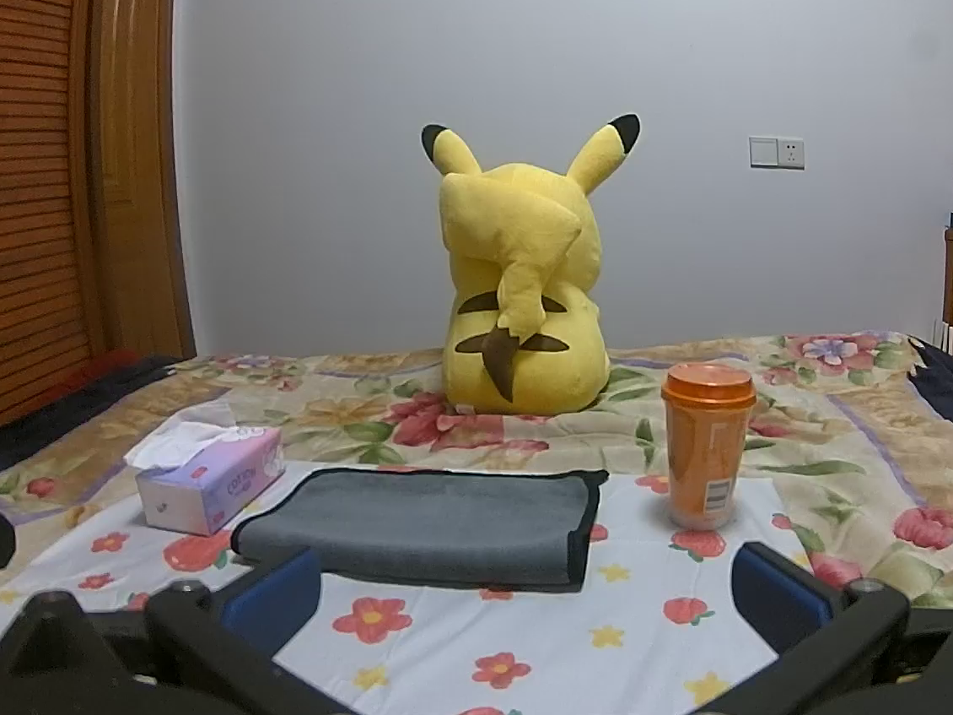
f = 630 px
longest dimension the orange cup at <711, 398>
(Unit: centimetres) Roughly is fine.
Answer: roughly 14 cm
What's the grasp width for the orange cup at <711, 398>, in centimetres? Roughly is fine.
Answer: roughly 6 cm
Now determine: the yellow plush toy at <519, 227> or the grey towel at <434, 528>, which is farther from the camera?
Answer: the yellow plush toy
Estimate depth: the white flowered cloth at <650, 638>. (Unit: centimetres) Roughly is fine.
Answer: roughly 39 cm
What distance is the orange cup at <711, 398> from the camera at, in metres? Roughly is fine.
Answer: roughly 0.48 m
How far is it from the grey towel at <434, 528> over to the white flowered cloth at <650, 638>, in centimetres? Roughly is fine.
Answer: roughly 21 cm
